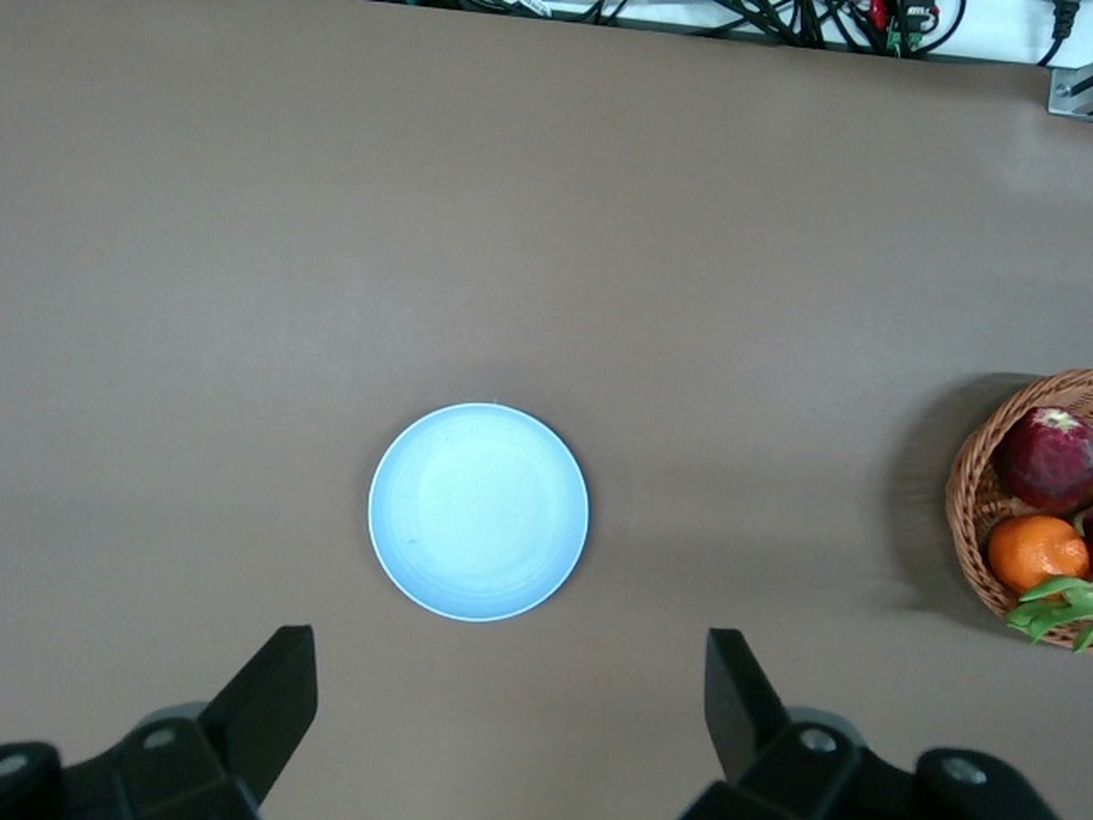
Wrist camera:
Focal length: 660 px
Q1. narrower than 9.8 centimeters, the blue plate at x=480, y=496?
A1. nope

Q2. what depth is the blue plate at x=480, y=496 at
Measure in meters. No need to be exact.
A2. The blue plate at x=480, y=496 sits about 0.61 meters away.

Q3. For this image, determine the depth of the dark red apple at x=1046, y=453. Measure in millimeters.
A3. 553 millimeters from the camera.

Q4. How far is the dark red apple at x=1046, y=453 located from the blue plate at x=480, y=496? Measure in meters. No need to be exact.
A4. Just about 0.49 meters.

